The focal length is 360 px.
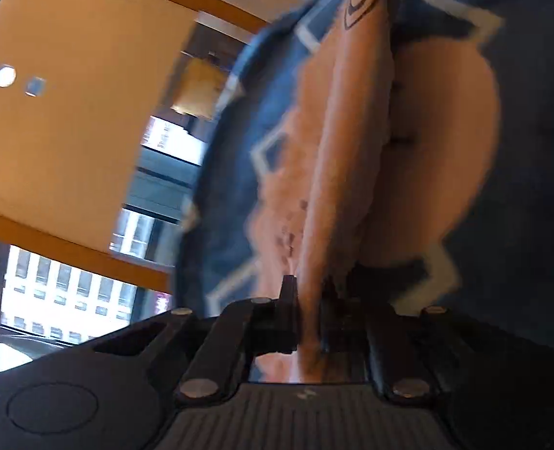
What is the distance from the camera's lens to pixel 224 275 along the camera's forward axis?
0.328 metres

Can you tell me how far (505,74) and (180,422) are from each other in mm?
179

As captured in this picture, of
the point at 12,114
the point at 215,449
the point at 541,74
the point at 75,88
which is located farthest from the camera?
the point at 75,88

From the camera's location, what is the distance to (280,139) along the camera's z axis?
0.980 feet

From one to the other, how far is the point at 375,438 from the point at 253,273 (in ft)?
0.782

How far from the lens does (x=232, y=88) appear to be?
0.400 metres

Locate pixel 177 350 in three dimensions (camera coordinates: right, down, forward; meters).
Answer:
(-0.024, 0.031, 0.082)

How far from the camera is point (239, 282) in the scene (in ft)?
0.985

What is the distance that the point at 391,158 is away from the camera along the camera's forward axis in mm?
181

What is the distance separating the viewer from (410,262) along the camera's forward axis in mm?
158

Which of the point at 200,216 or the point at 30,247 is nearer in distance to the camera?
the point at 30,247

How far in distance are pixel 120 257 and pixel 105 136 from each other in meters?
0.126

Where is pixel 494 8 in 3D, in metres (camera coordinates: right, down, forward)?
(0.115, -0.115, 0.142)

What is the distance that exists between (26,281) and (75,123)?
6.265ft

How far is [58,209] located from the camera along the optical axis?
31.4cm

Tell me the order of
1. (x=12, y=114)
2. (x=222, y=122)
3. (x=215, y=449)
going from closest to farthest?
(x=215, y=449)
(x=12, y=114)
(x=222, y=122)

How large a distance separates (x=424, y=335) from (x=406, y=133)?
0.123 meters

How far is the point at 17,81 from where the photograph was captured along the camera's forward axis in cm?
29.2

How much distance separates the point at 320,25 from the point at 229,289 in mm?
259

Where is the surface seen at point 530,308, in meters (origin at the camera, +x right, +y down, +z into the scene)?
(0.094, 0.034, 0.109)

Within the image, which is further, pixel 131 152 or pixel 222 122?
pixel 222 122

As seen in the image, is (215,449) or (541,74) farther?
(541,74)

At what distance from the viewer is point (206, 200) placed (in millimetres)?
392
